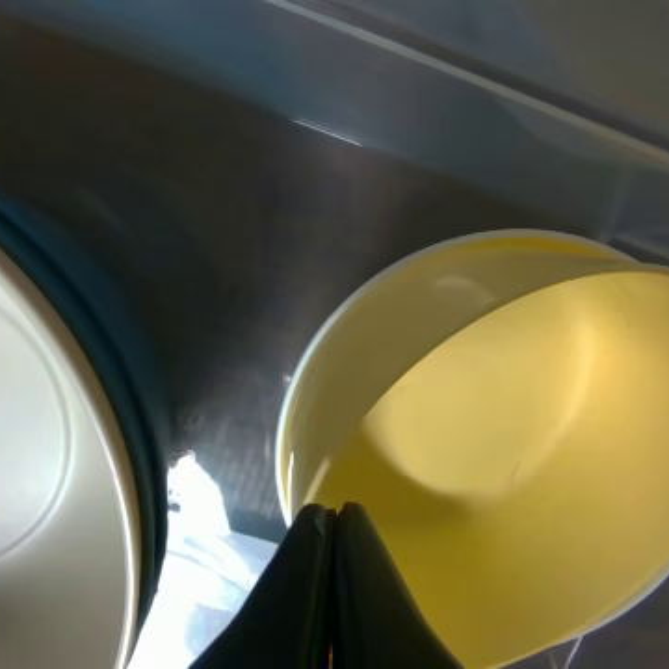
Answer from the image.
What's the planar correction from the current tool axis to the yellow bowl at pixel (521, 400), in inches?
right by 2.2, down by 0.8
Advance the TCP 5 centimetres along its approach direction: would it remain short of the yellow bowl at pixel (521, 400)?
Yes.
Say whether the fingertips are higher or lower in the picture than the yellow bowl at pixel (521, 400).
Lower.
